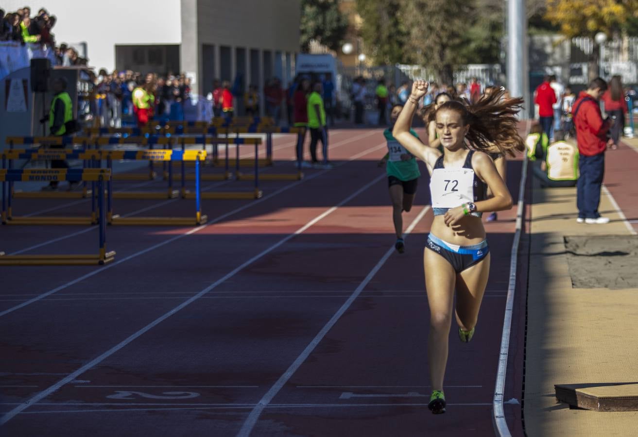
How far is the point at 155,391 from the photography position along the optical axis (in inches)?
300

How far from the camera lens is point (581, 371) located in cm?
792

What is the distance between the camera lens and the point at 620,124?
3362cm

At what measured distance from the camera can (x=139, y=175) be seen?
85.6ft

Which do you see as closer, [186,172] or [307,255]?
[307,255]

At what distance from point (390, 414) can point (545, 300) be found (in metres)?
4.25

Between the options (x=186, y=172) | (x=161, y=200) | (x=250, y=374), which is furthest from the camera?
(x=186, y=172)

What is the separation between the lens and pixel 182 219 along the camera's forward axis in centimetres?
1739

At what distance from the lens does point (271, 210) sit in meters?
19.5

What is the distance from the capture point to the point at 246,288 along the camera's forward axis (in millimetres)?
11820

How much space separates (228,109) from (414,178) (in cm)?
2876

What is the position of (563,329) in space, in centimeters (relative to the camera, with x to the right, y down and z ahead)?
(194, 89, 941)

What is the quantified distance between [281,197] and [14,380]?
45.5ft

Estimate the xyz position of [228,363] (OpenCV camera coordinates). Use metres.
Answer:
(-0.65, 1.03, 8.42)

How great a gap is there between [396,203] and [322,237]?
2536 millimetres

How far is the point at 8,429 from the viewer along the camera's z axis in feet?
22.0

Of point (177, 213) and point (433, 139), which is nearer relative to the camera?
point (433, 139)

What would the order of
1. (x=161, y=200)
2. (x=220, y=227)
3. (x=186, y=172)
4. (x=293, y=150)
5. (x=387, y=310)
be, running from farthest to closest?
(x=293, y=150)
(x=186, y=172)
(x=161, y=200)
(x=220, y=227)
(x=387, y=310)

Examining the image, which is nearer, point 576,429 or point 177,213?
point 576,429

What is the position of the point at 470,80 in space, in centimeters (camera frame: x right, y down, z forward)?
(771, -700, 6028)

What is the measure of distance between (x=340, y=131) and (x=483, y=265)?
3912cm

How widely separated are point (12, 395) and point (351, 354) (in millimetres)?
2484

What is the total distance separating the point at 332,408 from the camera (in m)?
7.16
